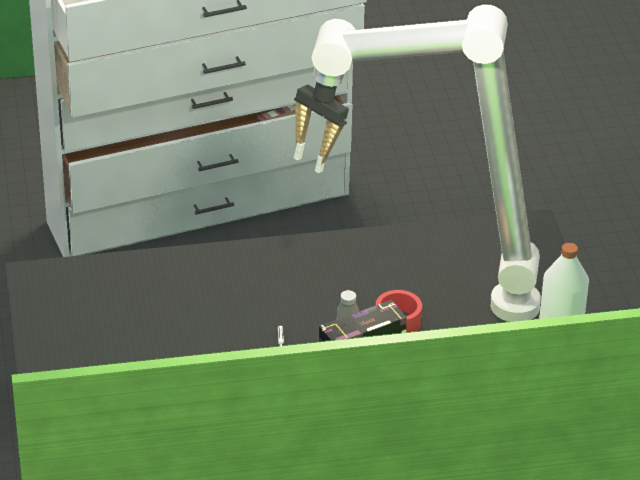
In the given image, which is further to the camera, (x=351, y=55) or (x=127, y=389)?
(x=351, y=55)

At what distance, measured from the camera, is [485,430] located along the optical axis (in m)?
3.881

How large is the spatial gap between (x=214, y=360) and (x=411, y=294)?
937 millimetres

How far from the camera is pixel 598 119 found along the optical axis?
6.209 meters

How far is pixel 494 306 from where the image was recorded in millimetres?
4540

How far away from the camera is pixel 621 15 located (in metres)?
6.628

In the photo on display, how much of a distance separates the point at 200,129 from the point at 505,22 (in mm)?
1723

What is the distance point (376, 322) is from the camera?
4.227 m

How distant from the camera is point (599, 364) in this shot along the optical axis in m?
3.828

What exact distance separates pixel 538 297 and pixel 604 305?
3.517 feet

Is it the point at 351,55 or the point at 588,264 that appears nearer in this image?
the point at 351,55

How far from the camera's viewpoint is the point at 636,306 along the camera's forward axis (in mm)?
5580

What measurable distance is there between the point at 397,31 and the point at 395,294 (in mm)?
606

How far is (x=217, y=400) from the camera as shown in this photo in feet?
12.210

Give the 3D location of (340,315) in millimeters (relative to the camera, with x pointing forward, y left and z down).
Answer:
(4404, -41, 151)

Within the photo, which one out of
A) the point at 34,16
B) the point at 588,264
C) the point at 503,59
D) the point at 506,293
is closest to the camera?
the point at 503,59

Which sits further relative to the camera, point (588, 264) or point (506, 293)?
point (588, 264)

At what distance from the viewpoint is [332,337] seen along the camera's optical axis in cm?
419.1

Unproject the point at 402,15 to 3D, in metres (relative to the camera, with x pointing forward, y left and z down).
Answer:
(6.609, -0.248, -0.675)

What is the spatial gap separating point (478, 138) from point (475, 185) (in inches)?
8.52

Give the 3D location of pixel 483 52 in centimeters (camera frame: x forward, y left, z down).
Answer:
(414.0, -30.8, -35.3)

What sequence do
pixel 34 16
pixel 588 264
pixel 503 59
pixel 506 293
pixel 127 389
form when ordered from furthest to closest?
pixel 588 264 → pixel 34 16 → pixel 506 293 → pixel 503 59 → pixel 127 389

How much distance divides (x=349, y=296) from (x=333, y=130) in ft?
1.093
